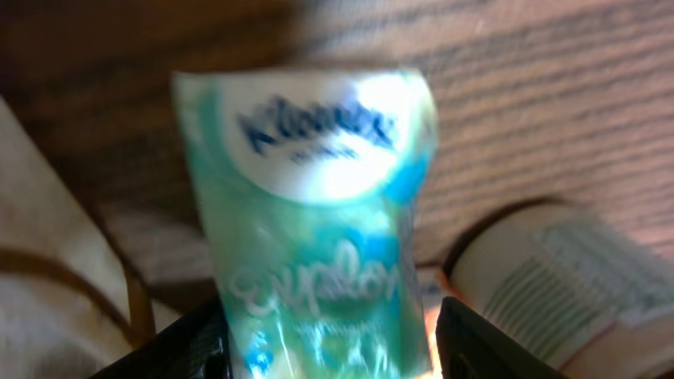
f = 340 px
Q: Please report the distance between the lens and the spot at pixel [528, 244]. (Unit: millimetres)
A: Somewhere near 109 mm.
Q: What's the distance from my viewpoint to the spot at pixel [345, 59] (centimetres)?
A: 8.5 cm.
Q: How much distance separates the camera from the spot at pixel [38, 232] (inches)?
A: Estimated at 3.1 in.
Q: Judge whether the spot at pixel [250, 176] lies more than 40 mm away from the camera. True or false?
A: true
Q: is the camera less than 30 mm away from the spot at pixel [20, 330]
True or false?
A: false
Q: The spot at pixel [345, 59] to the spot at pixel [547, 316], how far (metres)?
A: My estimate is 0.087 m.
